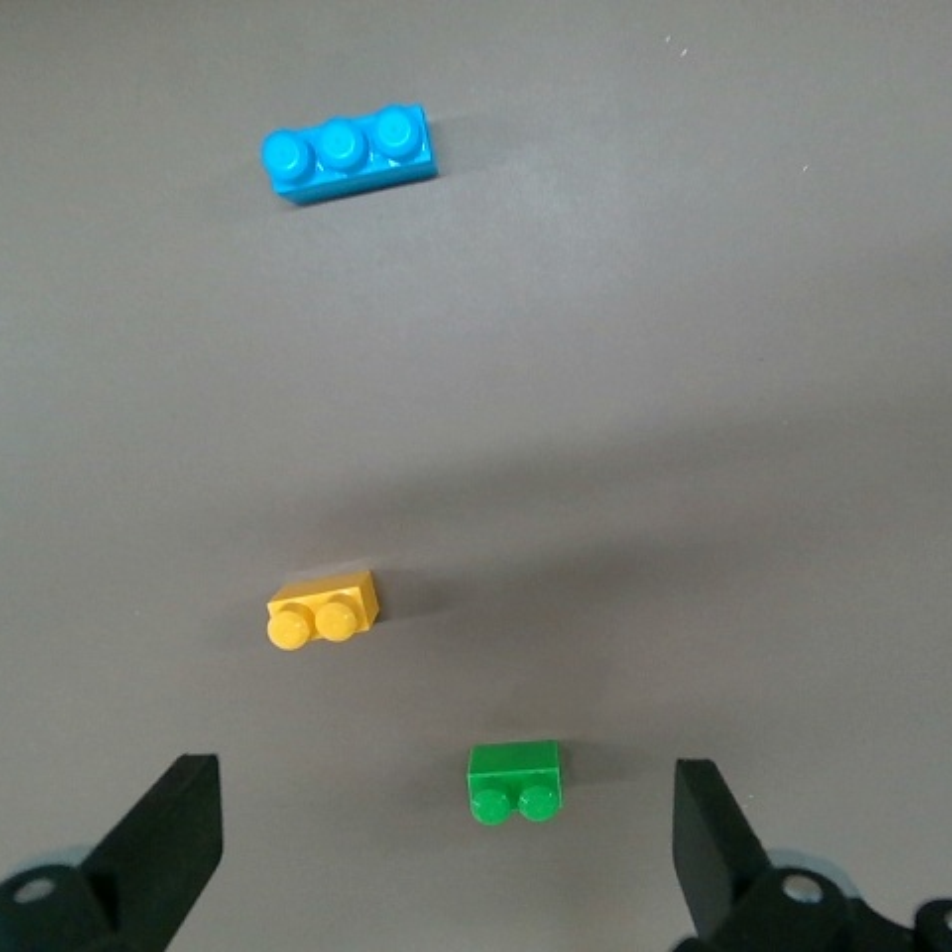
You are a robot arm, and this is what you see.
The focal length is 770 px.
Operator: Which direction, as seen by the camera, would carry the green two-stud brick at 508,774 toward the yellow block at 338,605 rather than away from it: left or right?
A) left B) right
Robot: A
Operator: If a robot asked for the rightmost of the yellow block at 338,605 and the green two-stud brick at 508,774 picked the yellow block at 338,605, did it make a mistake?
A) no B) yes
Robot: B
